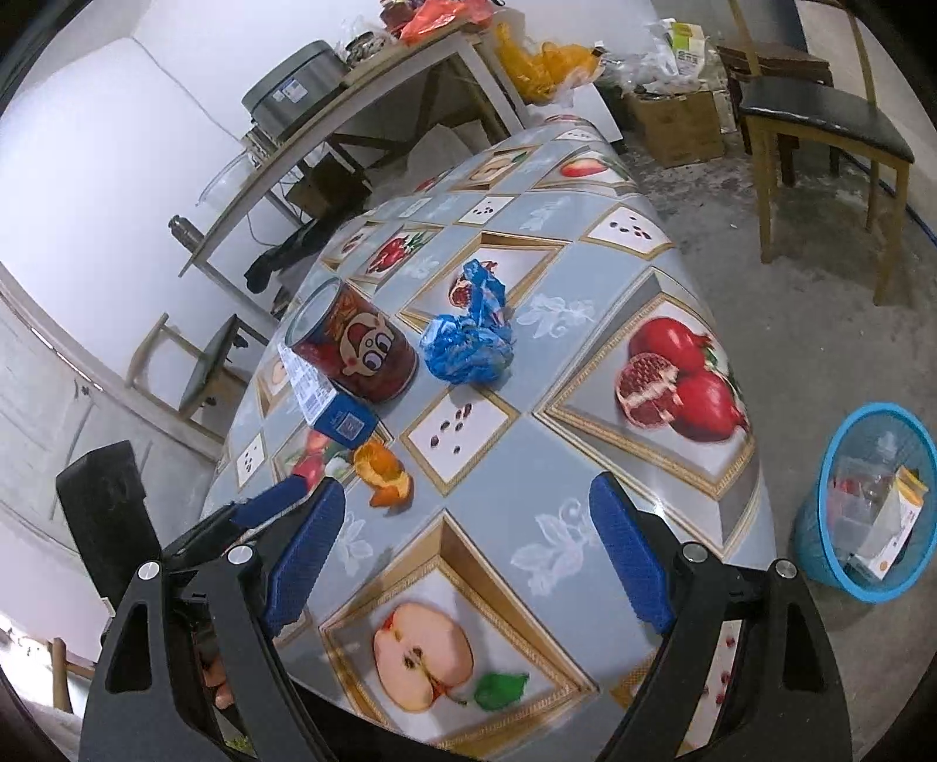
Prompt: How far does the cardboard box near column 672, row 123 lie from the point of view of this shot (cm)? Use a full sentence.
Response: The distance between the lens and the cardboard box near column 672, row 123 is 83.0 cm.

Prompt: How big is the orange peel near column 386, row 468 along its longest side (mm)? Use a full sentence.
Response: The physical length of the orange peel near column 386, row 468 comes to roughly 50 mm.

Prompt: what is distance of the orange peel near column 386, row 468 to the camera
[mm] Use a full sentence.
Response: The orange peel near column 386, row 468 is at a depth of 227 mm.

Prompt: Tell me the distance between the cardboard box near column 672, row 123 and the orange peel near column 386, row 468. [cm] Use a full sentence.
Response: A straight line from the cardboard box near column 672, row 123 to the orange peel near column 386, row 468 would be 137.0 cm long.

